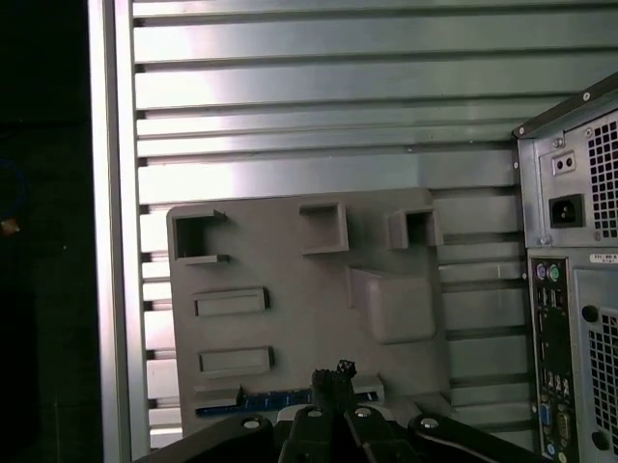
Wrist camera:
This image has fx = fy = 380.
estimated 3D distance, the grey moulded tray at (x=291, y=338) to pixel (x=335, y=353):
0.038 metres
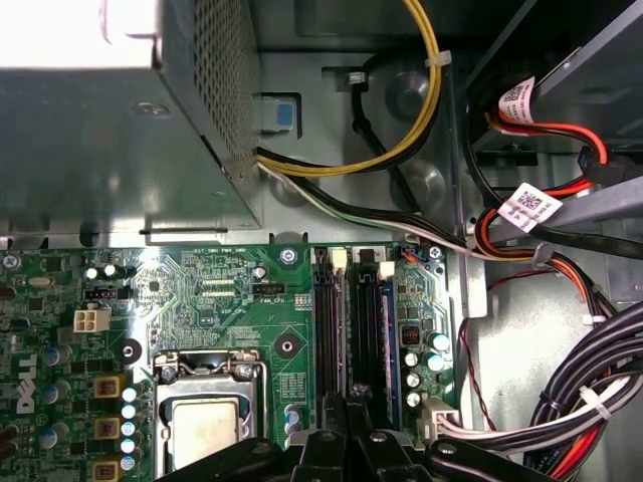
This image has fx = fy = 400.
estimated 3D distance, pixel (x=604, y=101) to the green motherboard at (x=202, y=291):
0.190 metres
